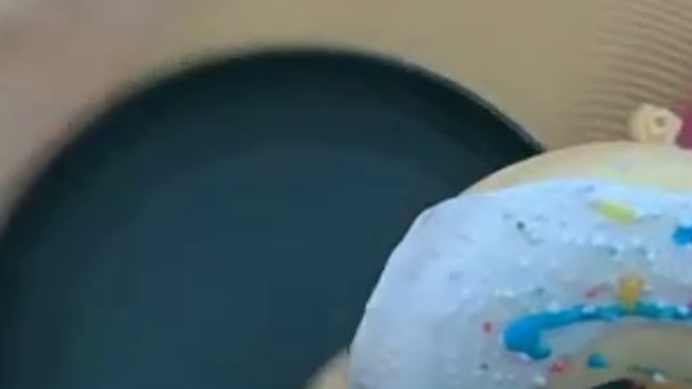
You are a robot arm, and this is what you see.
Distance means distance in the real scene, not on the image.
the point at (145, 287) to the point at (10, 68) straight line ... 9.5 centimeters
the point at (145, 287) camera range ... 22.8 centimeters
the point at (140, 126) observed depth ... 23.4 centimeters
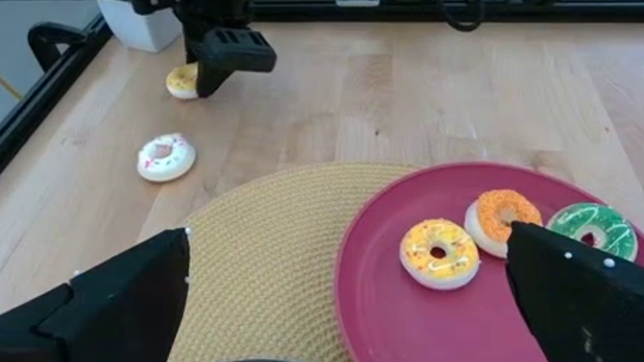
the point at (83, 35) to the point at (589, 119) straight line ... 52.9 centimeters
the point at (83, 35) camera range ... 50.4 centimeters
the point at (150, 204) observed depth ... 36.6 centimeters
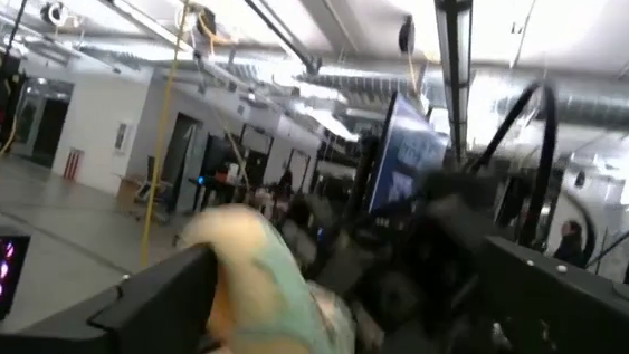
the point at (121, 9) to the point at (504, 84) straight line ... 438.7 centimeters
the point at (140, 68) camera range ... 561.5 centimeters
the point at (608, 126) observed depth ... 354.4 centimeters
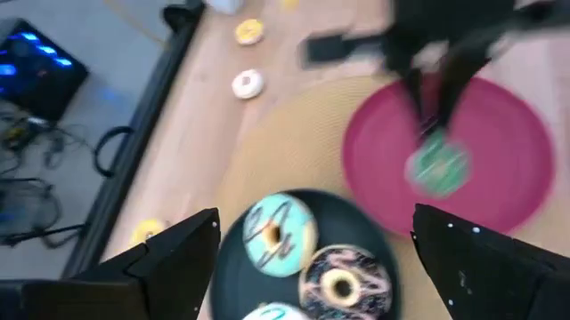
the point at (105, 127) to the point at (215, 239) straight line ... 217.6 centimeters
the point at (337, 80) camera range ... 40.2 centimeters
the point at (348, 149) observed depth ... 33.4 centimeters
